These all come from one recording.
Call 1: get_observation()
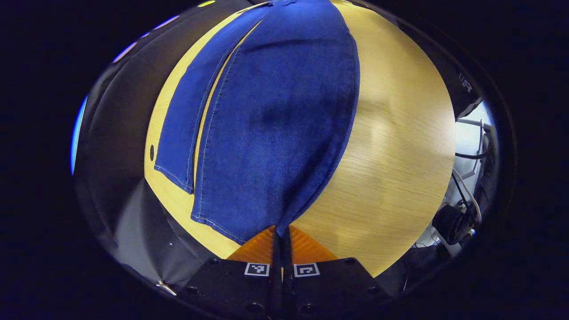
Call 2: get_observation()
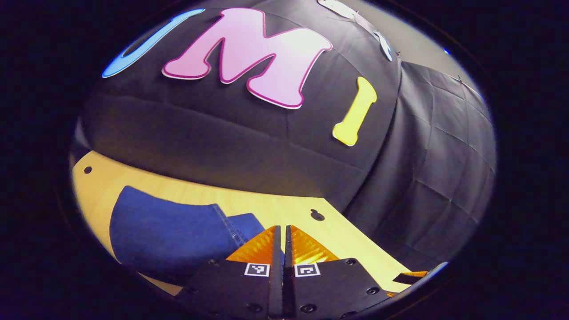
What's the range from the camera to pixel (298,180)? 0.502m
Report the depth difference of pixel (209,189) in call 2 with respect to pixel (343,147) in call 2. -0.118m
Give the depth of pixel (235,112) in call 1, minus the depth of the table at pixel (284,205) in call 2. -0.319m
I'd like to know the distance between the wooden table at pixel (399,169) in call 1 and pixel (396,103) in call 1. 0.074m
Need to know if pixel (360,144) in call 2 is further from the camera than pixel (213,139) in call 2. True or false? true
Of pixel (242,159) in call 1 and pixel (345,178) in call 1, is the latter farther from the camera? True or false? false
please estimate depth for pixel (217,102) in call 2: 0.261m
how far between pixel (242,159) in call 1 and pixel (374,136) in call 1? 0.138m
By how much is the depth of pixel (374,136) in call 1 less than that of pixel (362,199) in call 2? 0.619m
